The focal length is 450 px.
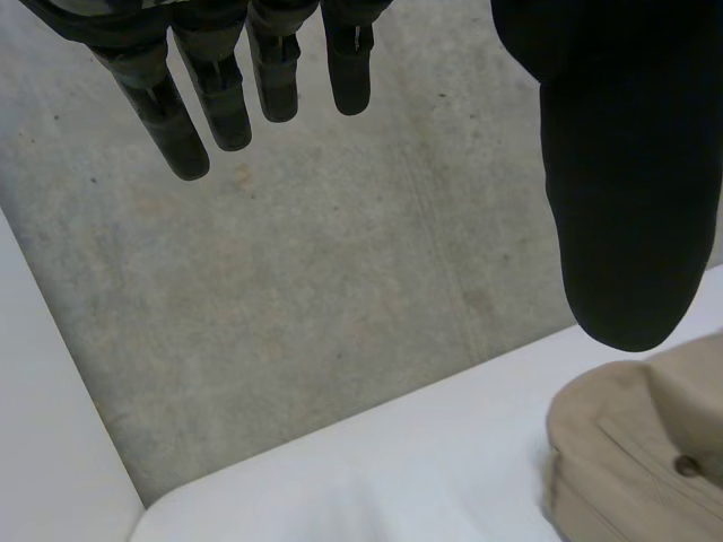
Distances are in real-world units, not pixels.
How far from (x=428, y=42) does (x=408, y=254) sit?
12.76 inches

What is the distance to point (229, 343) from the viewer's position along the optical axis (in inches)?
26.67

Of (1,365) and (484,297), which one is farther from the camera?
(484,297)

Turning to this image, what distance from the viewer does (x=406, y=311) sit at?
2.339 ft

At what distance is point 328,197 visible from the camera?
26.51 inches

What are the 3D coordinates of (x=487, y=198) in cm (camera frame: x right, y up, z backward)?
(20.0, 12.3, -71.1)

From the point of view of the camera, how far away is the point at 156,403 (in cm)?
67.2

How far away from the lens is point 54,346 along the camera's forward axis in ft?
1.998

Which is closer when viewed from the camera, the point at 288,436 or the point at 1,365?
the point at 1,365

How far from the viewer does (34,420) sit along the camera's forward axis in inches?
20.67

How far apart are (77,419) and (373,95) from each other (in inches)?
24.50

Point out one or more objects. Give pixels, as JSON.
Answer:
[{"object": "shorts", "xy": [644, 453]}]

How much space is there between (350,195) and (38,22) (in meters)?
0.476

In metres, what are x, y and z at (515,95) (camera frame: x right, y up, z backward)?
(0.242, 0.284, -0.698)

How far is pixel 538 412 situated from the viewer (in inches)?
23.12

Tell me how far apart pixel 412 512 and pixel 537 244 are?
456mm

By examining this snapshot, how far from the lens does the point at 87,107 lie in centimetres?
60.9
